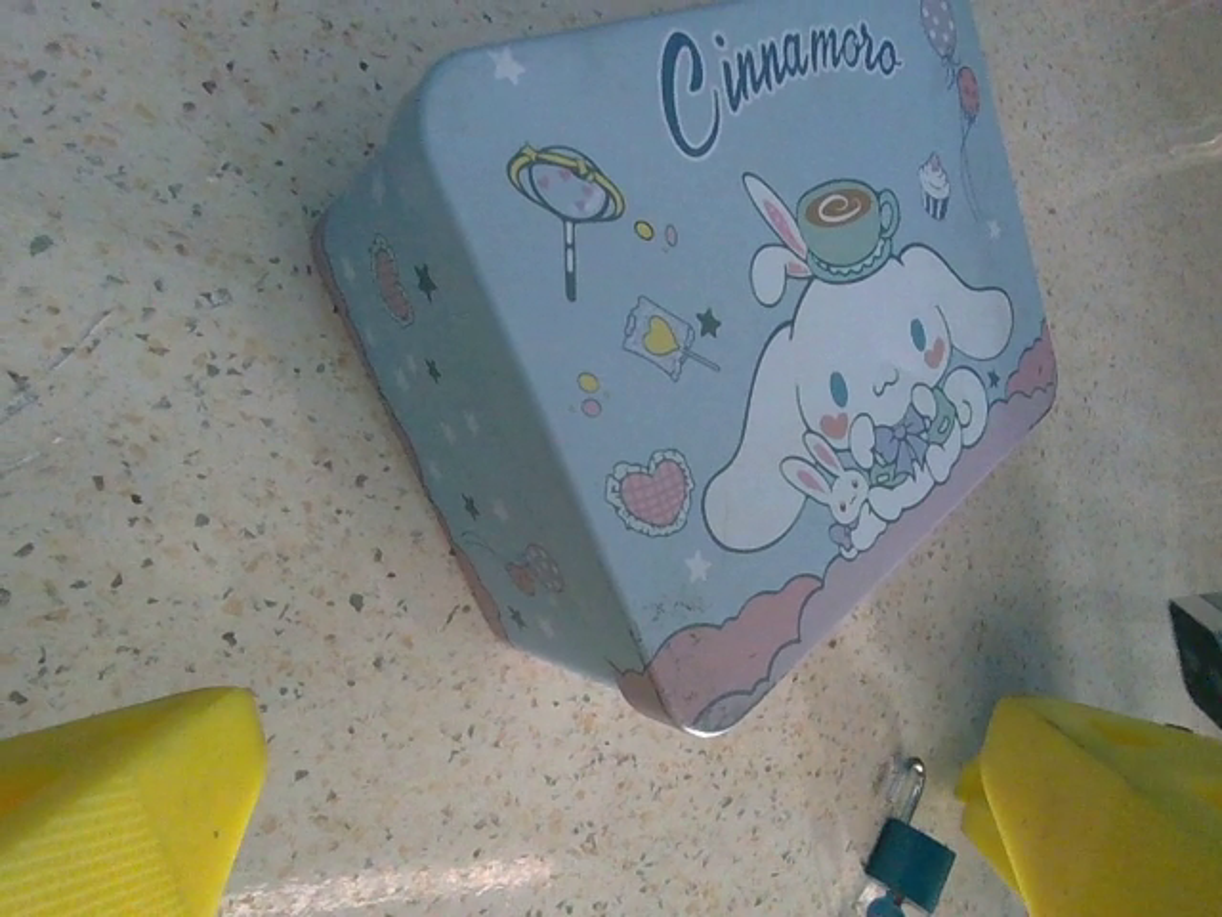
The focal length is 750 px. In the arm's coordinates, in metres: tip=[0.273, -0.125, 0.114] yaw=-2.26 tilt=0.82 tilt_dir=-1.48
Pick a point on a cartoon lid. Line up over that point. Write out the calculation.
Cartoon lid: pixel (764, 325)
Spot straight below the gripper: (359, 624)
Offset right in the picture ~ 0.057 m
Offset up in the picture ~ 0.065 m
Picture right, in the arm's axes = (cos(yaw), sin(yaw)) = (cos(-2.26), sin(-2.26)) = (-0.636, -0.772)
Picture up, in the arm's axes = (-sin(yaw), cos(yaw)) = (0.772, -0.636)
Move = offset right * picture right + offset up * picture up = 0.057 * (-0.636, -0.772) + 0.065 * (0.772, -0.636) = (0.014, -0.085) m
New position = tip + move = (0.273, -0.125) + (0.014, -0.085) = (0.287, -0.210) m
Distance to move = sqrt(0.014**2 + (-0.085)**2) = 0.086 m
Already lined up (within 0.02 m)? 0.086 >= 0.02, so no
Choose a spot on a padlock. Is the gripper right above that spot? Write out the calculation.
Padlock: pixel (909, 860)
Spot straight below the gripper: (359, 624)
Offset right in the picture ~ 0.203 m
Offset up in the picture ~ -0.105 m
Picture right, in the arm's axes = (cos(yaw), sin(yaw)) = (cos(-2.26), sin(-2.26)) = (-0.636, -0.772)
Picture up, in the arm's axes = (-sin(yaw), cos(yaw)) = (0.772, -0.636)
Move = offset right * picture right + offset up * picture up = 0.203 * (-0.636, -0.772) + (-0.105) * (0.772, -0.636) = (-0.210, -0.090) m
New position = tip + move = (0.273, -0.125) + (-0.210, -0.090) = (0.063, -0.215) m
Distance to move = sqrt((-0.210)**2 + (-0.090)**2) = 0.228 m
Lined up (within 0.02 m)? 0.228 >= 0.02, so no
